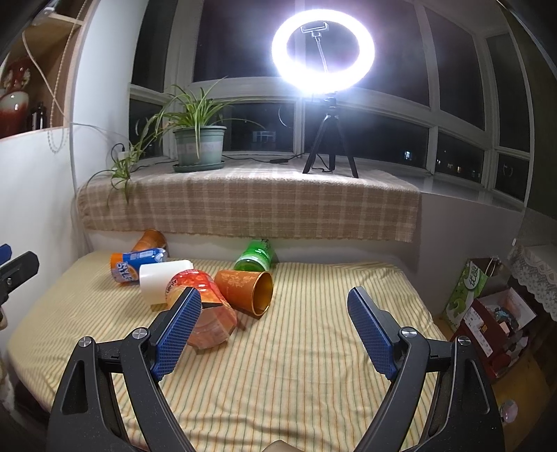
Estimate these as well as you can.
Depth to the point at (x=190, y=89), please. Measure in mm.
960 millimeters.
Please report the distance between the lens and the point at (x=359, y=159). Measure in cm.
114.4 centimeters.
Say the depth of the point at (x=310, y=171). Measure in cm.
50.7 centimeters.
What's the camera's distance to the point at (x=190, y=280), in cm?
27.9 centimeters.
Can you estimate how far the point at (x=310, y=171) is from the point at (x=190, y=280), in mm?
374 millimeters.
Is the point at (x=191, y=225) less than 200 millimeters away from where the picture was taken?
No.
